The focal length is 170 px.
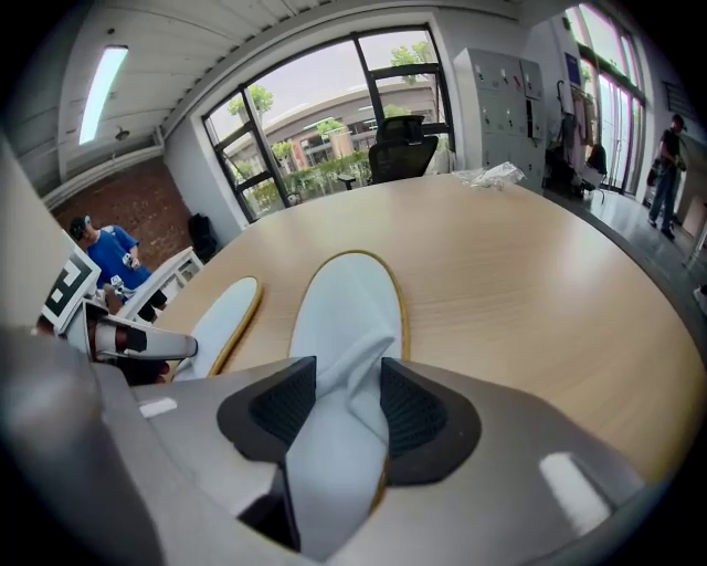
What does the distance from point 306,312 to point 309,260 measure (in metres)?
0.123

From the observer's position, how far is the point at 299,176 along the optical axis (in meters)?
2.231

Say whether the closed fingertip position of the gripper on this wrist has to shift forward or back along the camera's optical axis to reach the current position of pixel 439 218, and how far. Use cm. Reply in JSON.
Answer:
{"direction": "forward", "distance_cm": 13.7}

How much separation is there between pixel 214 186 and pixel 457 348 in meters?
3.345

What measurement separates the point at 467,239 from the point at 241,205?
331.6cm

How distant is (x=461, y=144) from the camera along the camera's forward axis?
1435mm

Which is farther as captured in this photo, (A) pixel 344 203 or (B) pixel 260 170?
(B) pixel 260 170

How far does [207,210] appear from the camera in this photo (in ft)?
7.554

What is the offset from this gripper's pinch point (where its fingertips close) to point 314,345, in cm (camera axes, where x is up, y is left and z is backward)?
(0.2, 2.1, -1.1)

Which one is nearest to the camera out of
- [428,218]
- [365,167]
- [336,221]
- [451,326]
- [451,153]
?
[451,326]

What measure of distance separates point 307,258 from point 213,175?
3100 mm

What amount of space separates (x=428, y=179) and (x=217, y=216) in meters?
3.328

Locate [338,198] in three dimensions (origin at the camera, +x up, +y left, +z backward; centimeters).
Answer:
(27.9, 4.6, -55.6)

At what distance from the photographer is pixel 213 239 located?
2478 millimetres

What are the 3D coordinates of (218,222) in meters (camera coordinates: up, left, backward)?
(0.983, 2.418, -2.458)

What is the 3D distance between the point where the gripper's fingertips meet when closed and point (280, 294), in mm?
95

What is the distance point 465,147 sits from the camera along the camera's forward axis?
1.367 m

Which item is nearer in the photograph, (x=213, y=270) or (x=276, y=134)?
(x=213, y=270)

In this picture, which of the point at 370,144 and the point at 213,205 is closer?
the point at 370,144

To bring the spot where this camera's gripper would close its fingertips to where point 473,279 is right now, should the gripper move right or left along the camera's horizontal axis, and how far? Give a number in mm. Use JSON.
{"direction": "right", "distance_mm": 117}

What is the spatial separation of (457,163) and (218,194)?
11.719ft

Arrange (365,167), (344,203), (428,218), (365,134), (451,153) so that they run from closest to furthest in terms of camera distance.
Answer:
(428,218), (344,203), (451,153), (365,134), (365,167)

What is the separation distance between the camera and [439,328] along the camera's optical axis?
0.355 ft

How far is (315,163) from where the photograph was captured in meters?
2.104

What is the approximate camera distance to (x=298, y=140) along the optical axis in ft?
6.223

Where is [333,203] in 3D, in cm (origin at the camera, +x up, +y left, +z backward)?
(23.4, 5.9, -50.5)

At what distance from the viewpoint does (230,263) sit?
0.353 meters
